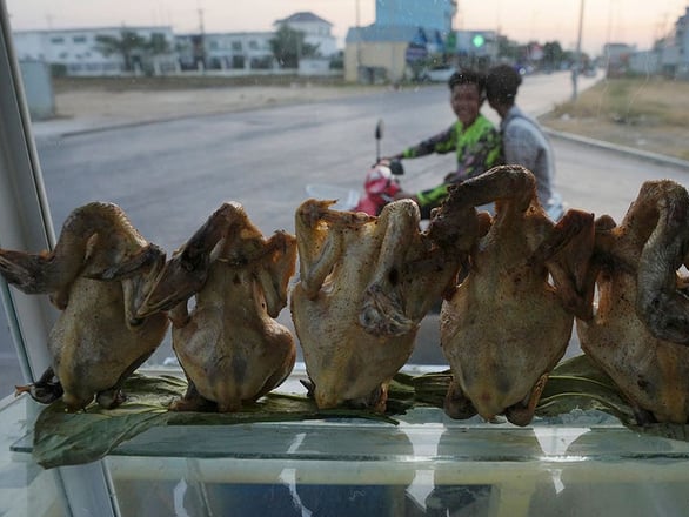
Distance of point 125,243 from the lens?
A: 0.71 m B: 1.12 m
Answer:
A
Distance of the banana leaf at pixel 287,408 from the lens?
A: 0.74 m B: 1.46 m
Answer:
A
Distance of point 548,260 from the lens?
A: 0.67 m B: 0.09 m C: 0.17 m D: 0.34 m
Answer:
A
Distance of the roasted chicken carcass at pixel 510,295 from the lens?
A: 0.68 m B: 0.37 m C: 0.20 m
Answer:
A
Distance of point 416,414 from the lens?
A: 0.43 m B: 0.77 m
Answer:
B
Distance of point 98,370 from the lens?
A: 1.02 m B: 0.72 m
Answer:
B
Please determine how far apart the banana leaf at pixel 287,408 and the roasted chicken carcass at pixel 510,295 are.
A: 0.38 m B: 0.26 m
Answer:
B
